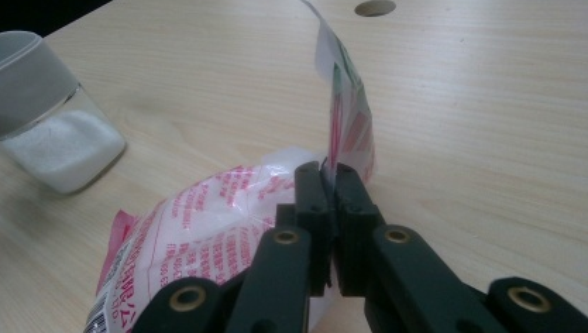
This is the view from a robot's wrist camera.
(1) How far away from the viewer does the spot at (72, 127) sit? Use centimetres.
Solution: 23.4cm
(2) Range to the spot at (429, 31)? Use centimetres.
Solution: 33.0cm
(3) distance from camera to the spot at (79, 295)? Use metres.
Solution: 0.195m
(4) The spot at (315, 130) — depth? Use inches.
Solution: 10.1in
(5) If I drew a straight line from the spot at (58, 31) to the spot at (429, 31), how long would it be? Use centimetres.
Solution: 61.2cm
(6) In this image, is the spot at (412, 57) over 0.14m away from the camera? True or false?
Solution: True
